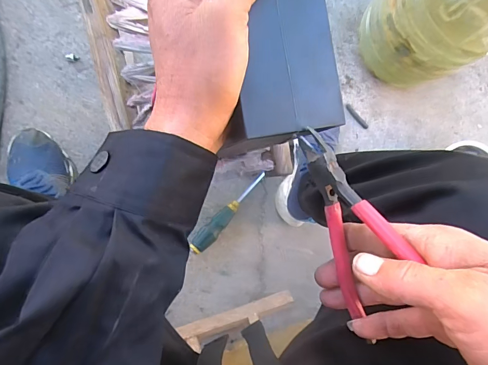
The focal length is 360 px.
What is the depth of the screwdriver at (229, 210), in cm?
74.6
